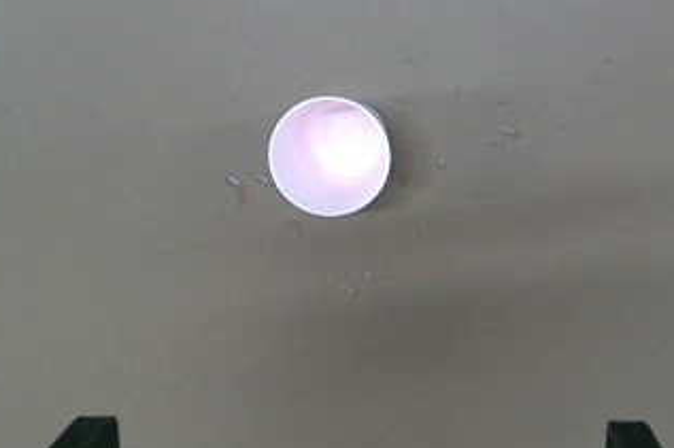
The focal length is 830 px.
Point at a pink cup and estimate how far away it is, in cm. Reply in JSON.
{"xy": [330, 145], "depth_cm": 57.8}
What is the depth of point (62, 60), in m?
0.600
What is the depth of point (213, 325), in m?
0.620
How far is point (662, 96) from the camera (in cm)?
58.1
